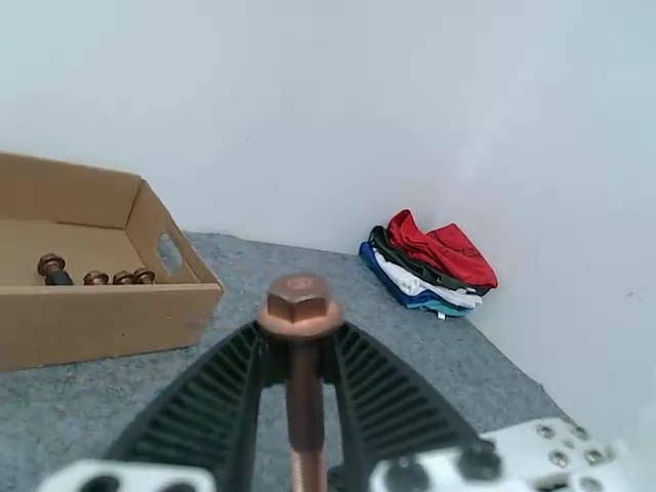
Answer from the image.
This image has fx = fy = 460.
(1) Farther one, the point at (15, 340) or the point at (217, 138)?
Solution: the point at (217, 138)
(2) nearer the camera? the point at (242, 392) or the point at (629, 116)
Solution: the point at (242, 392)
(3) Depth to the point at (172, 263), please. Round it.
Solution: 18 inches
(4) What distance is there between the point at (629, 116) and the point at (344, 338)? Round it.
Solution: 27 inches
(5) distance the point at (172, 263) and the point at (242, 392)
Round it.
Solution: 15 inches
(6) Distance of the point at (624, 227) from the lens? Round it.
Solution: 25 inches
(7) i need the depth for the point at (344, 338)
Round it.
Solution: 5 inches
